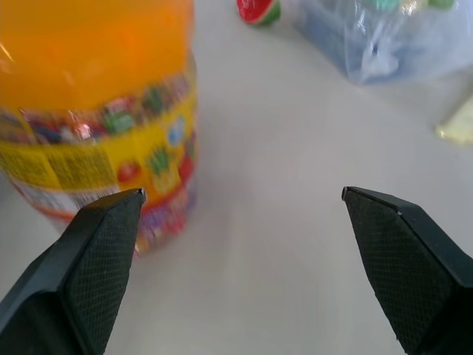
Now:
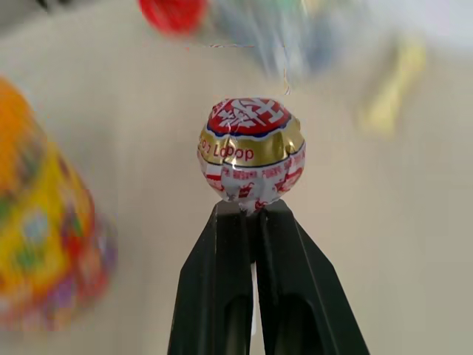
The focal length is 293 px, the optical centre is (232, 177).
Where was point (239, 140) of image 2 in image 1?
moved
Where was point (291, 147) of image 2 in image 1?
moved
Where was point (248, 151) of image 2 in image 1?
moved
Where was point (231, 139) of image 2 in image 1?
moved
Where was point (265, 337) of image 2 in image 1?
on the gripper
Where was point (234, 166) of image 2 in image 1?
moved
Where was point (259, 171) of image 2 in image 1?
moved
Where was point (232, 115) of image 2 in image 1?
moved
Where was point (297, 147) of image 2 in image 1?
moved
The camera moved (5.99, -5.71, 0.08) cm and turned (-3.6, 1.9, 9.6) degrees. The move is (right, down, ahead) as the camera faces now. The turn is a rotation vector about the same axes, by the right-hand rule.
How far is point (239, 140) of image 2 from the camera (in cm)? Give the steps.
Match in image 1: it moved, so can't triangulate
Depth by eye ≈ 7.2 cm
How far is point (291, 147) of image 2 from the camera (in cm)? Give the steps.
Match in image 1: it moved, so can't triangulate
Depth by eye ≈ 7.5 cm
